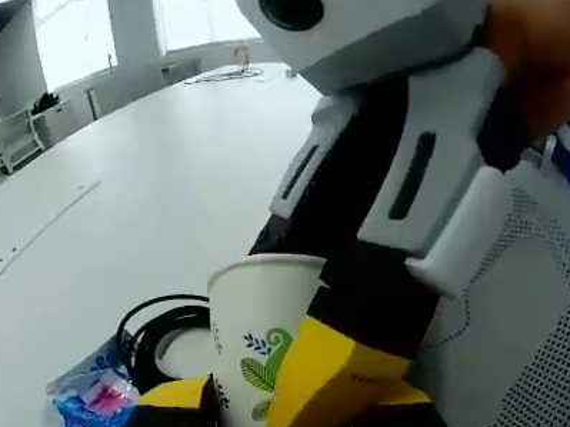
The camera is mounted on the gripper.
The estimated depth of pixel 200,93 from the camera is 114 cm.
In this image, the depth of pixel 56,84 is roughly 304 cm.
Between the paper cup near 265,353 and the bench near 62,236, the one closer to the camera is the paper cup.
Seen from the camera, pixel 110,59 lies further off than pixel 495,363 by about 240 cm.
